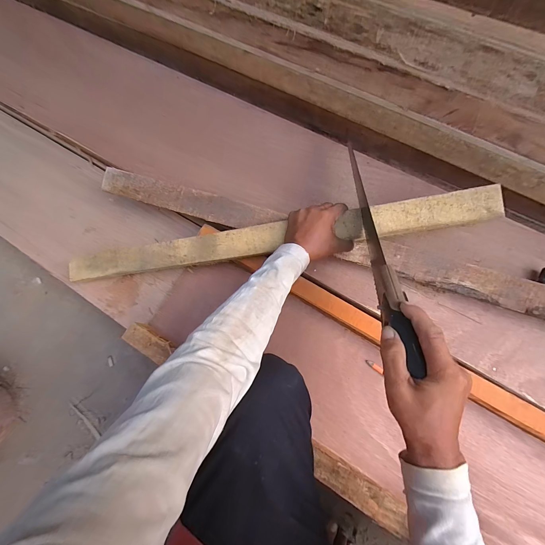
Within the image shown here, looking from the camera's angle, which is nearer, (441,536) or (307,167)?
(441,536)

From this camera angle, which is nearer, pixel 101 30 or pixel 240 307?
pixel 240 307

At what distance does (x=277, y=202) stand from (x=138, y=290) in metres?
0.394

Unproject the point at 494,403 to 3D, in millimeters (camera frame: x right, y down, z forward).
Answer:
(401, 236, 470)

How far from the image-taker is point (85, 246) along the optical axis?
0.683 metres

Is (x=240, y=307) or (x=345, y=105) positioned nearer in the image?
(x=240, y=307)

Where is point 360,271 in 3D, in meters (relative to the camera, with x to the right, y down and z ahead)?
(0.183, -0.001, 0.542)

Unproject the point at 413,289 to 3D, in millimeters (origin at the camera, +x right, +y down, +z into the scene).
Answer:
(285, 33, 524)

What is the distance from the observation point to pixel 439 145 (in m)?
0.510

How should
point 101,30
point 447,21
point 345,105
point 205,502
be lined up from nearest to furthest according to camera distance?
point 205,502 < point 447,21 < point 345,105 < point 101,30

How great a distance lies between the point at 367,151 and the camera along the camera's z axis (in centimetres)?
66.9

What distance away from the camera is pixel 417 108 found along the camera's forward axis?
47.3cm

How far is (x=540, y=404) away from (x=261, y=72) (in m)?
0.859

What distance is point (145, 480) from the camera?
18.1 cm

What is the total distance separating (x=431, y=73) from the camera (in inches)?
16.27

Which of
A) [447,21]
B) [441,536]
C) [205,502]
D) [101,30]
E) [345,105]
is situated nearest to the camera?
[441,536]

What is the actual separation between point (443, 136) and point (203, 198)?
0.489 m

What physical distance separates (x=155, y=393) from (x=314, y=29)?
0.605 meters

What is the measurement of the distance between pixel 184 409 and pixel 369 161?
599 mm

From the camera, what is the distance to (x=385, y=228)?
1.526 feet

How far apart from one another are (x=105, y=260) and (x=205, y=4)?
0.566m

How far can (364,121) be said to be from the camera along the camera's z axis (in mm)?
555

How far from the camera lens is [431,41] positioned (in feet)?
1.249
